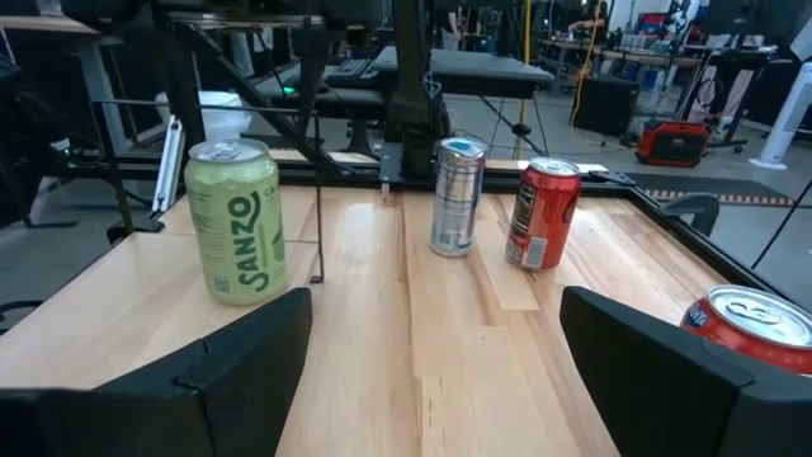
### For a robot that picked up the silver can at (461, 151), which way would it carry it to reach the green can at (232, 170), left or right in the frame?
left

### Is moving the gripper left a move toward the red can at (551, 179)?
No.

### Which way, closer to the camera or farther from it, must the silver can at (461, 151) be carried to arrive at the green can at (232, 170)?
closer

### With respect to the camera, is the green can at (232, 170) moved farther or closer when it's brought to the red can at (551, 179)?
farther

